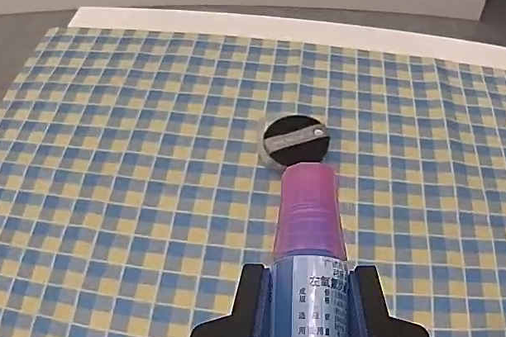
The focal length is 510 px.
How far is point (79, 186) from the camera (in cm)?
40.2
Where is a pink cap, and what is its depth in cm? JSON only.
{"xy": [308, 193], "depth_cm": 13.2}
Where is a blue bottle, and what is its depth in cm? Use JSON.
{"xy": [308, 275], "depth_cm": 11.4}
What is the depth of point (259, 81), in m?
0.502
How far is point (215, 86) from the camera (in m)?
0.493
